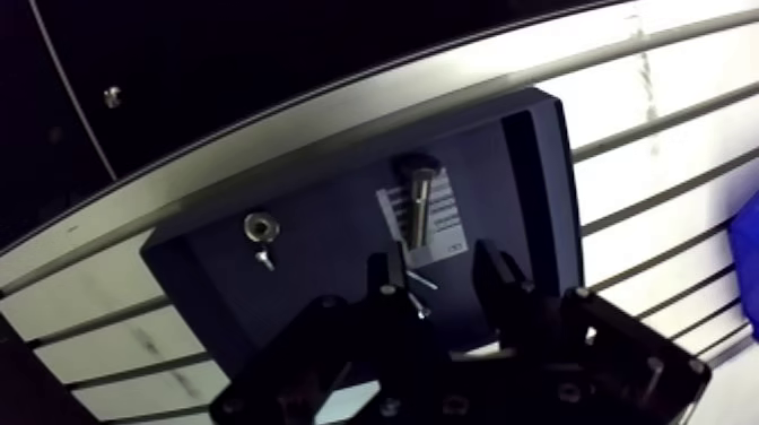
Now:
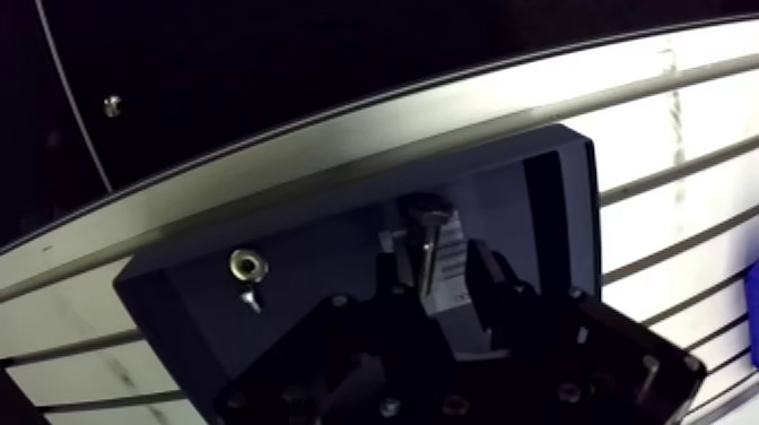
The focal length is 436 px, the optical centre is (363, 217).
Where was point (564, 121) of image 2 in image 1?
[537, 84]
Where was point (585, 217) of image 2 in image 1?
[561, 173]
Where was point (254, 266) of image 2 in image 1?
[266, 227]
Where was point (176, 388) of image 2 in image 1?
[202, 349]
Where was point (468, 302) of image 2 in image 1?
[462, 252]
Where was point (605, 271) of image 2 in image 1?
[584, 223]
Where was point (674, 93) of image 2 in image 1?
[643, 54]
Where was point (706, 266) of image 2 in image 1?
[687, 217]
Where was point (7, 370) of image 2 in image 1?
[34, 351]
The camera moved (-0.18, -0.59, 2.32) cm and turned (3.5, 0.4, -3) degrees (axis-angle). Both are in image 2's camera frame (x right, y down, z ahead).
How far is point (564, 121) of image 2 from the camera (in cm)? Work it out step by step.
Same point in image 1: (537, 84)
Lens distortion: too large to triangulate
Depth by eye ≈ 17.6 cm
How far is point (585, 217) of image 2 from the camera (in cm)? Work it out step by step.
Same point in image 1: (561, 173)
Lens distortion: too large to triangulate
Depth by eye ≈ 16.3 cm
